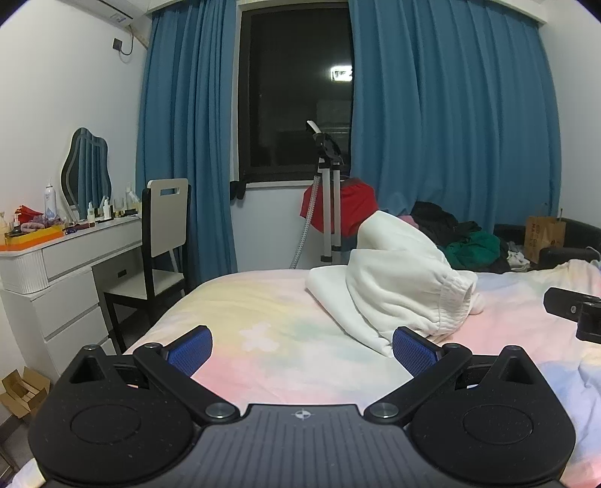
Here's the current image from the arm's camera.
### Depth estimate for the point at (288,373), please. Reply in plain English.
Around 15.0 in.

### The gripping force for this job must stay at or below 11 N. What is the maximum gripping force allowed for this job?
The maximum gripping force allowed is 11 N.

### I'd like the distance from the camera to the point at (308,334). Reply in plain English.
Its depth is about 18.7 in.

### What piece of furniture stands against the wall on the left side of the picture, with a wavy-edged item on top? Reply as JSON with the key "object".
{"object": "white dressing table with drawers"}

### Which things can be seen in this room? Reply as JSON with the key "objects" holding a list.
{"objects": ["bed", "white garment", "chair", "dressing table", "mirror", "curtains", "window", "garment steamer", "cardboard boxes", "bottles", "robot gripper"]}

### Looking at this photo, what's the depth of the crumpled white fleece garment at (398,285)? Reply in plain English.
I'd estimate 17.1 in.

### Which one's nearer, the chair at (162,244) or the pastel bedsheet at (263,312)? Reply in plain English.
Should be the pastel bedsheet.

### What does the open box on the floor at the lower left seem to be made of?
Brown cardboard

